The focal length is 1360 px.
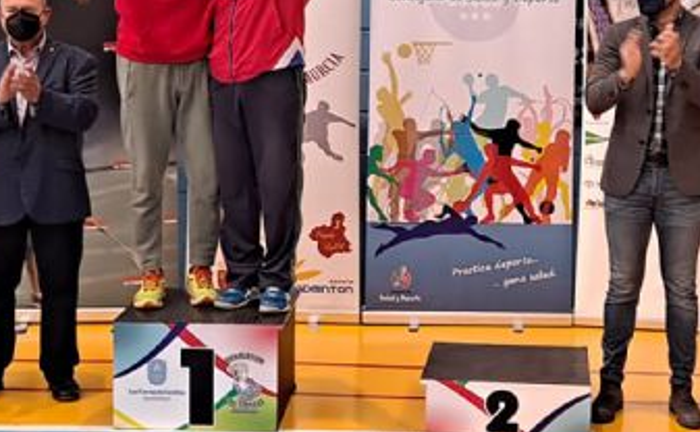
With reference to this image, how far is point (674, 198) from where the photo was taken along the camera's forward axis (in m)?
4.56

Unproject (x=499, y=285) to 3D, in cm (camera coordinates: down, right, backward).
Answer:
(32, 70, -640)

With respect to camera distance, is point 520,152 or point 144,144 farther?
point 520,152

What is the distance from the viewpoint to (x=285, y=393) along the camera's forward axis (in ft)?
16.0

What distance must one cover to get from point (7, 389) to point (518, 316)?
243cm

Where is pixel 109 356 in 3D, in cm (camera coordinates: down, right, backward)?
(59, -101, -570)

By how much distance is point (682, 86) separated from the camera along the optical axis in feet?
14.6

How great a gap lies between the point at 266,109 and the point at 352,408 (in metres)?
1.16

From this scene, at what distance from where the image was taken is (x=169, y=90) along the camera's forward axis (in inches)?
183

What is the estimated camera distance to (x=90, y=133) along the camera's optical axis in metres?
6.31

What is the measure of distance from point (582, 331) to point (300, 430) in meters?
2.12

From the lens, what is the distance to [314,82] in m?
6.29

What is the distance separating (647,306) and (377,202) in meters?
1.33

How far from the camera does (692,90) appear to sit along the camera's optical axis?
173 inches

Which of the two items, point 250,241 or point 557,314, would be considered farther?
point 557,314

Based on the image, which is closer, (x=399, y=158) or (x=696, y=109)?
(x=696, y=109)

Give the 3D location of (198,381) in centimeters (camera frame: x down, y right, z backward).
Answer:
(56, -51, -460)

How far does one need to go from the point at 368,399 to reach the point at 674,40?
1711 mm

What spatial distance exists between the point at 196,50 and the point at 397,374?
1610mm

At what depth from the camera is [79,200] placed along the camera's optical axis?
15.7 ft

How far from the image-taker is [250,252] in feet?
15.5
